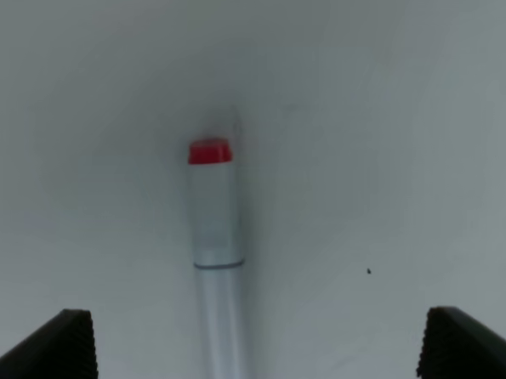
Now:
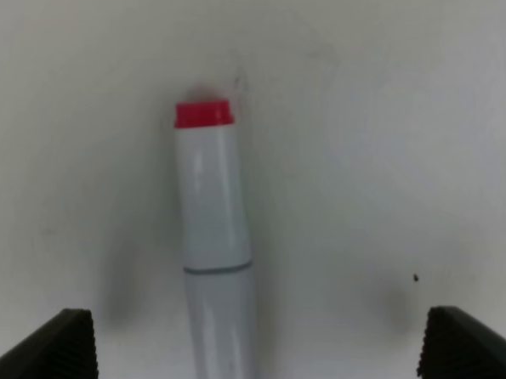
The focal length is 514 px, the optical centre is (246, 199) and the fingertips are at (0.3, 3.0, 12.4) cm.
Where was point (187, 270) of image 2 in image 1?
[196, 265]
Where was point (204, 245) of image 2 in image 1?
[207, 247]
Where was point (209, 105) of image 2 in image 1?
[214, 147]
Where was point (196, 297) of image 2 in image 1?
[202, 287]
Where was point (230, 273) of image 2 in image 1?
[229, 268]
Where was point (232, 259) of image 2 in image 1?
[230, 258]
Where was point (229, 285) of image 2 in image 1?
[228, 277]
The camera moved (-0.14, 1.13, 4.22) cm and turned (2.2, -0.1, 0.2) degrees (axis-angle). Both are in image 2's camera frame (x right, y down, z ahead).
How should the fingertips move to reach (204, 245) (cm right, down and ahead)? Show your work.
Same point in image 1: (207, 247)
Lens distortion: small, but there's too little parallax to triangulate reliably
Depth ≈ 12.4 cm
Right of the camera = (x − centre x) × depth / focal length = (204 − 246) × 12.4 / 514 = -1.0 cm
Down from the camera = (y − centre y) × depth / focal length = (245 − 199) × 12.4 / 514 = 1.1 cm
From the fingertips = (right, down, depth) − fingertips = (-1.0, 1.1, 12.4) − (0.3, 3.0, 12.4) = (-1.3, -1.9, 0.0) cm
Between the fingers? maybe
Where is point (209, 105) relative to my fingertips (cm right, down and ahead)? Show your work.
Same point in image 1: (214, 147)
Lens distortion: small
Corrected for the turn = (214, 147) rotated by (-2.2, 0.1, -0.2) degrees = (215, 167)
Parallax in y = 167 − 105 = 62 px
Pixels from centre = 167 − 199 = -32 px
Depth = (focal length × move down − pixels from centre × move ahead) / parallax = (514 × 1.13 − (-32) × 4.22) / 62 = (580.82 − (-135.04)) / 62 = 715.86 / 62 = 11.5 cm
Right of the camera = (x − centre x) × depth / focal length = (209 − 246) × 11.5 / 514 = -0.8 cm
Down from the camera = (y − centre y) × depth / focal length = (105 − 199) × 11.5 / 514 = -2.1 cm
From the fingertips = (right, down, depth) − fingertips = (-0.8, -2.1, 11.5) − (0.3, 3.0, 12.4) = (-1.1, -5.1, -0.9) cm
Between the fingers? no
